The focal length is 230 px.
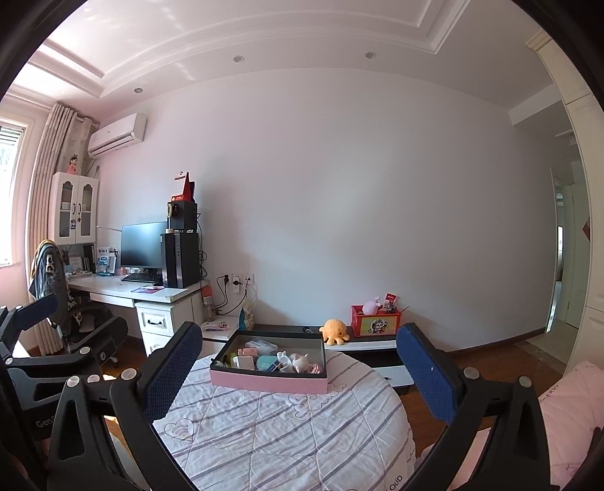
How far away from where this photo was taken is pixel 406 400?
48.70 inches

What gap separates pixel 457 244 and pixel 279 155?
161.0 cm

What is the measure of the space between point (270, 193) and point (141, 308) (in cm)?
120.7

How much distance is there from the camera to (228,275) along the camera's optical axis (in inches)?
67.78

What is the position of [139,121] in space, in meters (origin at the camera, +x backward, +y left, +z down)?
(-1.587, 1.542, -1.340)

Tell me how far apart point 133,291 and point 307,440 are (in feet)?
4.744

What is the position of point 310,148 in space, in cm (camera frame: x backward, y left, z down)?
(-163.0, -10.1, -84.0)

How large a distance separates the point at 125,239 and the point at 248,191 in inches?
45.58

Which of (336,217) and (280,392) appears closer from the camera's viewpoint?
(280,392)

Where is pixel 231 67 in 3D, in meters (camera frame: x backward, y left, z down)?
(-1.486, 0.582, -1.697)

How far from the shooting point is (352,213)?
5.393 ft

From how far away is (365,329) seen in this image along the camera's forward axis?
1.483 meters

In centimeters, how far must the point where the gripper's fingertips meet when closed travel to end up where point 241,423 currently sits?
38.9

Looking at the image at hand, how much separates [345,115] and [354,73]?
0.517 meters

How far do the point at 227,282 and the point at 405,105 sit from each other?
2125 millimetres

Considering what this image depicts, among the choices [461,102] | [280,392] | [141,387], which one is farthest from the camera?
[461,102]

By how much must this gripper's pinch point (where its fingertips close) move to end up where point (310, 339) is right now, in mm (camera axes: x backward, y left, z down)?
(-580, -41, 219)

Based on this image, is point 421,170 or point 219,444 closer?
point 219,444

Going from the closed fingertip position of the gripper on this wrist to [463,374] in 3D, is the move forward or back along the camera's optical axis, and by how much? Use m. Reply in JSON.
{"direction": "back", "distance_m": 0.062}

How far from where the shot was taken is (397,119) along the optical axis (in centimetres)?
156.5

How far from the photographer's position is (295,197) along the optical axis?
65.33 inches

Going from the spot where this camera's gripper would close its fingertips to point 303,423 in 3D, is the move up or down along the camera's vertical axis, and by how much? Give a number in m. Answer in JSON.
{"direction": "down", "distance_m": 0.289}

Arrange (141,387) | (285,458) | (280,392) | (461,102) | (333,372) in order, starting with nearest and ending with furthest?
1. (141,387)
2. (285,458)
3. (280,392)
4. (333,372)
5. (461,102)

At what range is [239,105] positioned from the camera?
1.631 m

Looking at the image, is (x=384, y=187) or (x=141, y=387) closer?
(x=141, y=387)

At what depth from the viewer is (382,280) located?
1.661 metres

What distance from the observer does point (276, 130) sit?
163.4 cm
